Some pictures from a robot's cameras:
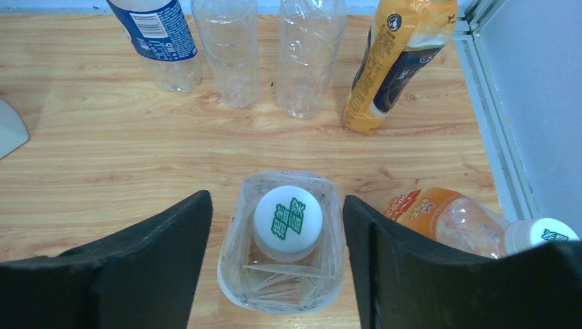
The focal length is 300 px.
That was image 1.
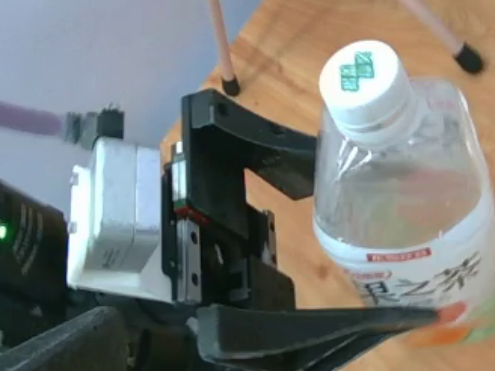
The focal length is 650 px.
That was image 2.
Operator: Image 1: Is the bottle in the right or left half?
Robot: Left.
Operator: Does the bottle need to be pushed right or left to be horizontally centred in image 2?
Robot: Left.
